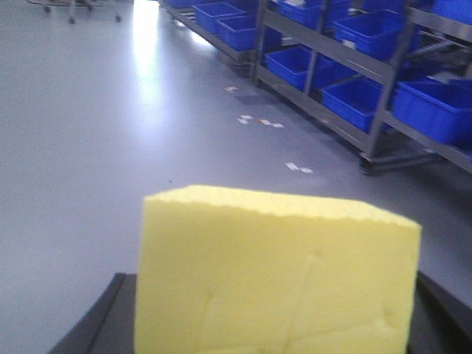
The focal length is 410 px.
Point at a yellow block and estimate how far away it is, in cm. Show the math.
Location: (280, 296)
Opposite edges: (137, 290), (412, 312)
Apparent size = √((412 − 137)² + (312 − 290)²) = 276 px
Real size ≈ 5.8 cm
Depth = focal length × real size / apparent size = 410 × 5.8 / 276 = 8.6 cm
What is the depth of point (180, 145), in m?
2.295
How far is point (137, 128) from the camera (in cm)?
239.1
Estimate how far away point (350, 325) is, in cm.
8.5
